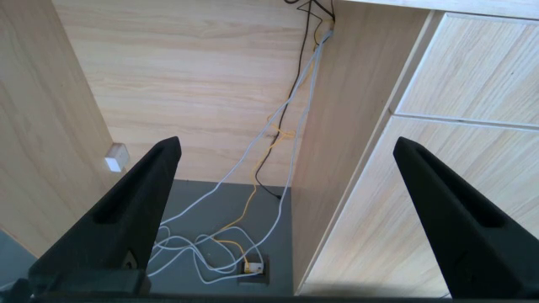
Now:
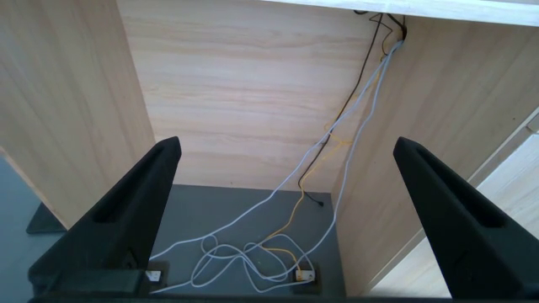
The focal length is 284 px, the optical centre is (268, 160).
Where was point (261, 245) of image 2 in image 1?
[213, 237]
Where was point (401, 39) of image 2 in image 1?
[331, 28]
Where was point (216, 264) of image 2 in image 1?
[164, 255]
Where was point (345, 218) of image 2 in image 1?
[296, 211]
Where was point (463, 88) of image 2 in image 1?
[361, 74]
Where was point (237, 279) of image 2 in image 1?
[184, 270]
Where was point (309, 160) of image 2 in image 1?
[264, 153]
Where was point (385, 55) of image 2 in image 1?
[317, 45]
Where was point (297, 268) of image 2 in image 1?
[245, 260]
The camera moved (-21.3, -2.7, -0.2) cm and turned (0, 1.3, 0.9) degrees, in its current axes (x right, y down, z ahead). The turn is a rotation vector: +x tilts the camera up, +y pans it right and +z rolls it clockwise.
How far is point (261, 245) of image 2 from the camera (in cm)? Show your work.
Same point in image 1: (213, 237)
Lens distortion: small
With the camera's turn undone = (213, 237) rotated by (0, -1.3, -0.9) degrees = (208, 238)
Parallax in x = 208 - 261 = -53 px
Pixels from centre = 208 - 268 = -60 px
Depth = (focal length * move right - pixels from centre * move ahead) / parallax = (284 * (-21.3) - (-60) * (-0.2)) / (-53) = (-6049.2 - 12) / (-53) = -6061.2 / (-53) = 114.4 cm
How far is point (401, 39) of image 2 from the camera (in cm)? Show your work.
Same point in image 1: (331, 28)
Lens distortion: small
With the camera's turn undone = (331, 28) rotated by (0, -1.3, -0.9) degrees = (322, 28)
Parallax in x = 322 - 401 = -79 px
Pixels from centre = 322 - 268 = 54 px
Depth = (focal length * move right - pixels from centre * move ahead) / parallax = (284 * (-21.3) - 54 * (-0.2)) / (-79) = (-6049.2 - (-10.8)) / (-79) = -6038.4 / (-79) = 76.4 cm
